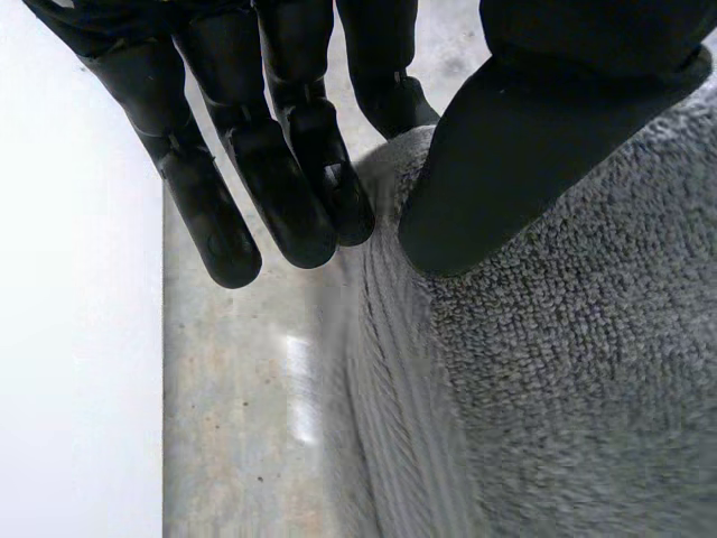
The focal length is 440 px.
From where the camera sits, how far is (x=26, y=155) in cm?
46.7

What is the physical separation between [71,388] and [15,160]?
0.241 m

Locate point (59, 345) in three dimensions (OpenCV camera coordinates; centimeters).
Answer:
(-30.1, 7.4, 43.8)

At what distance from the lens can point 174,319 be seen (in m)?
0.653

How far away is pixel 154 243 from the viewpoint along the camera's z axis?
2.293 feet

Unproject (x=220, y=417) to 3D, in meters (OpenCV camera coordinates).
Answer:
(-0.184, 0.191, 0.578)

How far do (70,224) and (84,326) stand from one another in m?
0.124

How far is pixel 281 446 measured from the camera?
54.8cm

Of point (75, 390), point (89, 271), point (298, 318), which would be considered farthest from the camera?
point (298, 318)

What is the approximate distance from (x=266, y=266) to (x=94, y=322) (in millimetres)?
239

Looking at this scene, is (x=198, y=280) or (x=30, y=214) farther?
(x=198, y=280)

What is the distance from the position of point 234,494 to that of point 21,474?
0.241 metres

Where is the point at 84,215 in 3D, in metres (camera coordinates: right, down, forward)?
(-0.342, -0.071, 0.542)

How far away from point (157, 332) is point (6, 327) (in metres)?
0.260

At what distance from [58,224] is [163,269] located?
0.709ft

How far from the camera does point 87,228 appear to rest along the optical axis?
542 mm

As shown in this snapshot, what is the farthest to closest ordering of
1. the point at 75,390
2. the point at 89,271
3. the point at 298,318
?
the point at 298,318 > the point at 89,271 > the point at 75,390

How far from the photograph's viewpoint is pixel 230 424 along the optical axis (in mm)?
572

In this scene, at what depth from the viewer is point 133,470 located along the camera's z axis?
498 millimetres

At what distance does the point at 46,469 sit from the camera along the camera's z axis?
380 millimetres

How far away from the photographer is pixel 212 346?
0.623 meters

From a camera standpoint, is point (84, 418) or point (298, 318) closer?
point (84, 418)

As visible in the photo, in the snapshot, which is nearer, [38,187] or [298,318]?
[38,187]
